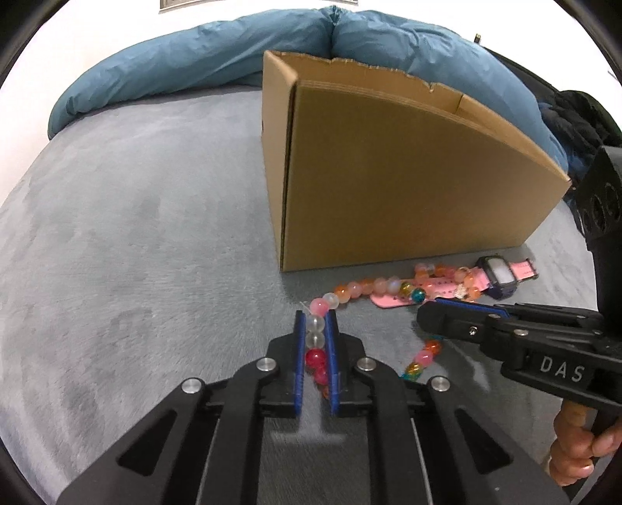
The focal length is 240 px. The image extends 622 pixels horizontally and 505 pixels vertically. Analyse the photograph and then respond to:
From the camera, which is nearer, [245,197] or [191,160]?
[245,197]

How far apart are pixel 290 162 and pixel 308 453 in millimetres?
129

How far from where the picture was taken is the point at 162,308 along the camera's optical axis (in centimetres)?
11.7

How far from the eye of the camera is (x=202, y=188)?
0.603 feet

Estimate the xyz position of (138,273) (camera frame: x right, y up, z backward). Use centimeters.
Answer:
(-11.2, -0.7, -12.7)

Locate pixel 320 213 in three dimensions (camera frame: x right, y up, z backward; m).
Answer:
(0.005, 0.024, -0.115)

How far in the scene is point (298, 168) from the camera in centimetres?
9.4

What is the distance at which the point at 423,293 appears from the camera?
136mm

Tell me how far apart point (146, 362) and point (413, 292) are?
0.520 feet

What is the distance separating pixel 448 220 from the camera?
0.463 feet

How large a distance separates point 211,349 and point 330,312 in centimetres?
6.5

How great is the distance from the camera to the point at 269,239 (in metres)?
0.158

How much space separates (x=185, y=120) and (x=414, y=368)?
1.334 ft

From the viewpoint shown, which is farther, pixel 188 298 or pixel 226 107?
pixel 226 107

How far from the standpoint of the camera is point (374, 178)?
10.4cm

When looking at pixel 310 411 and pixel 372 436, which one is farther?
pixel 310 411

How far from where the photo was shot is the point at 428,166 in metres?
0.102

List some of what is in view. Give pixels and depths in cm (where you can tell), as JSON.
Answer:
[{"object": "blue duvet", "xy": [194, 58]}, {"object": "grey bed cover", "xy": [136, 253], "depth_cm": 13.5}, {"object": "cardboard box", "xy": [389, 175], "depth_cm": 10.4}]
